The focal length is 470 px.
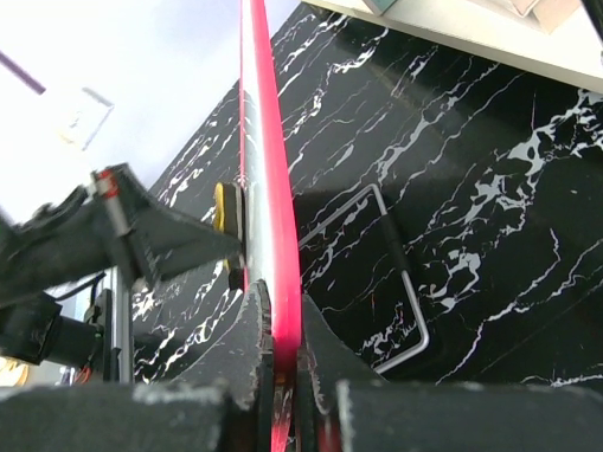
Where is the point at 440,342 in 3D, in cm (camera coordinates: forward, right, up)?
(29.0, 8.7, -7.3)

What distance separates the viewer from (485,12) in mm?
298

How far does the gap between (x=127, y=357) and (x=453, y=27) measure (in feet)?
1.657

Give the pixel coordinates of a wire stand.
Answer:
[398, 256]

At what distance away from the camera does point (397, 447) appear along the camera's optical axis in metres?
0.032

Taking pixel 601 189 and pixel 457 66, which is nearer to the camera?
pixel 601 189

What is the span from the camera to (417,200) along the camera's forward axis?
1.167 ft

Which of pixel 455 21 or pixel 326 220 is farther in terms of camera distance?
pixel 326 220

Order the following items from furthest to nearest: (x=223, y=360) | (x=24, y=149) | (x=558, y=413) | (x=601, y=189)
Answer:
(x=24, y=149) → (x=601, y=189) → (x=223, y=360) → (x=558, y=413)

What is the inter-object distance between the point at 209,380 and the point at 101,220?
12.06 inches

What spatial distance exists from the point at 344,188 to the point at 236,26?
429 mm

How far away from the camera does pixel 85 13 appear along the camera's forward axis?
26.18 inches

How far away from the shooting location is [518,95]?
1.093 feet

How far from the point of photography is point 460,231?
1.039 ft

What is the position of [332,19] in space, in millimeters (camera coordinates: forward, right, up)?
(589, 38, 259)

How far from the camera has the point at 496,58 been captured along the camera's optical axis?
29.1 cm

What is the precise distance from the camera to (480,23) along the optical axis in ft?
0.976

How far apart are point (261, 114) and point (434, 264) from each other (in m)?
0.218
